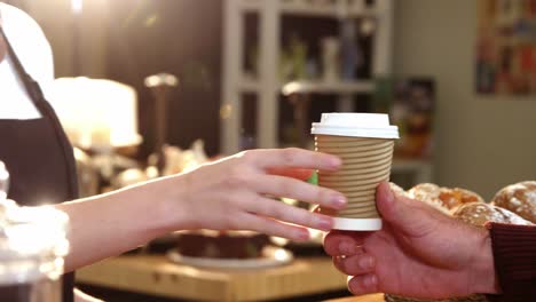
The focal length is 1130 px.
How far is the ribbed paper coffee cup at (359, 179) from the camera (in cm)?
109.7
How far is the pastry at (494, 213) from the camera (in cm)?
125.2
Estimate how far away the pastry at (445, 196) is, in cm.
136.0
